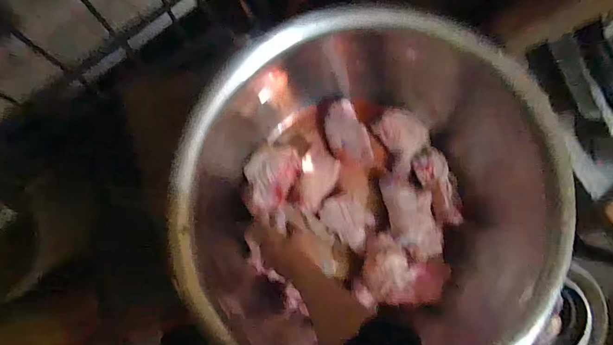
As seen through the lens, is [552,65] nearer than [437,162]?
No

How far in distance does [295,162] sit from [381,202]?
0.180m

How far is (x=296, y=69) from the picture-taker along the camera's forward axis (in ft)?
2.202

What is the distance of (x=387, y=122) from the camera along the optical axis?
2.165 feet

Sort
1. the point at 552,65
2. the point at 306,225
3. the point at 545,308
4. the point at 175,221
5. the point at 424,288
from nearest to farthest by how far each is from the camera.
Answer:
the point at 175,221, the point at 545,308, the point at 424,288, the point at 306,225, the point at 552,65

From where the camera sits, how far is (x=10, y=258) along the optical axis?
84.2 cm

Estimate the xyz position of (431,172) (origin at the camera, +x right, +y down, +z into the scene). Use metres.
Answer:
(0.228, 0.000, 0.657)

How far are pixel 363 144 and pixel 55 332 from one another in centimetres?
92.6

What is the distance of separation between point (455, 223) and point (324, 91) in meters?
0.334

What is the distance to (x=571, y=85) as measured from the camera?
74.5cm

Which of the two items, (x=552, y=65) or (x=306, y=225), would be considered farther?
(x=552, y=65)

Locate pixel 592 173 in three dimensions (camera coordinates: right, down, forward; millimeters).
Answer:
(660, 2, 833)

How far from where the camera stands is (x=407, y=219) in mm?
659

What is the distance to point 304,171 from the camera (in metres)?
0.639

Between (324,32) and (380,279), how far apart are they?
40.8 centimetres

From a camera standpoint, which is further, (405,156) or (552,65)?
(552,65)

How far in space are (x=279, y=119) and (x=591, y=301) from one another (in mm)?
928

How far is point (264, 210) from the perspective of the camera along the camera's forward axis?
0.628 m

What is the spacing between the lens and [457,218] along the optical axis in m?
0.647

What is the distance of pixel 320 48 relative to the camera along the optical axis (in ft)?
2.154

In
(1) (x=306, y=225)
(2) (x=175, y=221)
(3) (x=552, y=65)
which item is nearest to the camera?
(2) (x=175, y=221)

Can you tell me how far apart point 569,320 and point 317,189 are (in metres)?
0.806

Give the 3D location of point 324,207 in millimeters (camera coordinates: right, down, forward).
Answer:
(34, 64, 664)
